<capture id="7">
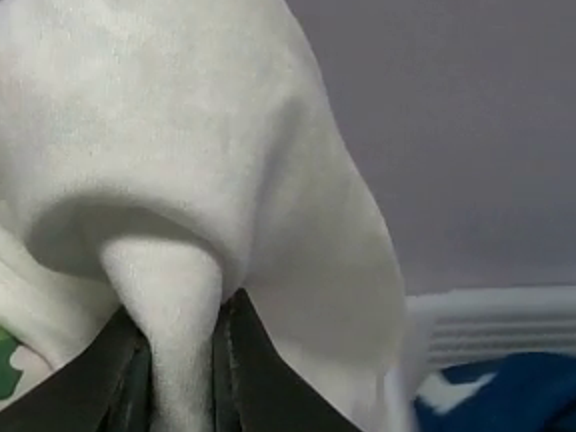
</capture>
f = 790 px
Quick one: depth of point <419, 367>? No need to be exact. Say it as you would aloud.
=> twenty-five inches
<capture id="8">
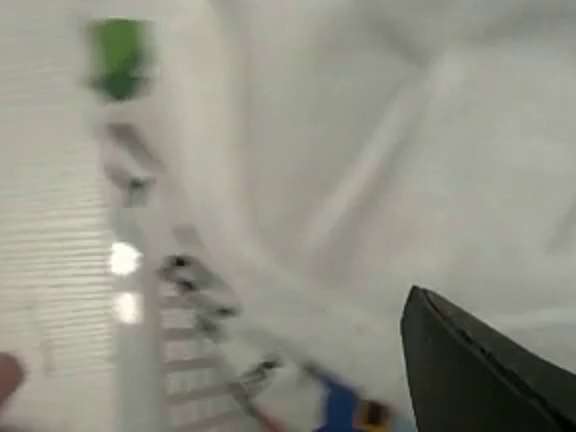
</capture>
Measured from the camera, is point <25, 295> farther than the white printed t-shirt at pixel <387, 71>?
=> yes
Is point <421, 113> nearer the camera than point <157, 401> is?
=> yes
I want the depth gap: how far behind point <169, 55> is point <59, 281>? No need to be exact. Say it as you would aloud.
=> six inches
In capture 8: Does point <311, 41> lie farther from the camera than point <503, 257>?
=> no
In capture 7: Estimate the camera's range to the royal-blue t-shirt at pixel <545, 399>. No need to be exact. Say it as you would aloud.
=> twenty-two inches
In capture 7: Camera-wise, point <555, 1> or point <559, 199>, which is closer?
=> point <555, 1>
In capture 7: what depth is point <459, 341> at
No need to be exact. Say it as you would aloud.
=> twenty-five inches
